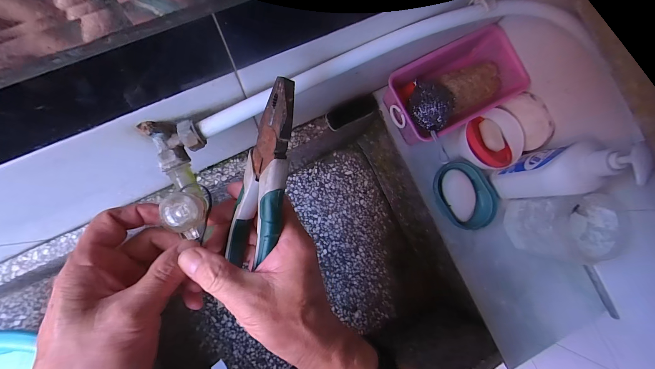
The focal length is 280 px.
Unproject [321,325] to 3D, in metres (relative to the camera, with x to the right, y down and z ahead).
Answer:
(-0.005, 0.104, 0.205)

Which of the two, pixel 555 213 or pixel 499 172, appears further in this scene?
pixel 499 172

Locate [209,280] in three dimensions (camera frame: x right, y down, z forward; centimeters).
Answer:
(-8.1, 6.5, 19.1)

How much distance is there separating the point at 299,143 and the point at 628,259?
52.4 cm

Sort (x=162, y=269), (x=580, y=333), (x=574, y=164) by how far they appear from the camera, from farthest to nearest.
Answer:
(x=580, y=333) > (x=574, y=164) > (x=162, y=269)

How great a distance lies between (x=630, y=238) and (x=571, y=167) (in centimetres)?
16.4

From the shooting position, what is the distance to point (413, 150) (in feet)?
1.484

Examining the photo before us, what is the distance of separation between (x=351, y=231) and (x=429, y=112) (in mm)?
350

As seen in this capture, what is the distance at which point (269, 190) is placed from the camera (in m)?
0.205

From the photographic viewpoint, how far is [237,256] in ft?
0.776

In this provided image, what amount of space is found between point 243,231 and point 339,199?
0.437m

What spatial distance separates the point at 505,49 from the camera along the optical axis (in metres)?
0.426

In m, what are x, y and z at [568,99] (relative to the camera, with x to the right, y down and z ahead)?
(0.320, -0.112, 0.371)

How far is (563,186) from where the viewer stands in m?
0.358

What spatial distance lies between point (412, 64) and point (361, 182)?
1.021 ft

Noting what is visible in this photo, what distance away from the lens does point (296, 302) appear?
197mm

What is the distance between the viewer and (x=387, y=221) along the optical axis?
669 millimetres

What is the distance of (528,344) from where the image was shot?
0.454 m

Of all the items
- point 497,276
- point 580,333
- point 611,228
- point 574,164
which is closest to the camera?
point 574,164

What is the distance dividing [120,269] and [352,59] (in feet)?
0.886

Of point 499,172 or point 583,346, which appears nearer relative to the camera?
point 499,172

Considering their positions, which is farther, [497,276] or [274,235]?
[497,276]

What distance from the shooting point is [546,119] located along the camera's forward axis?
1.368ft
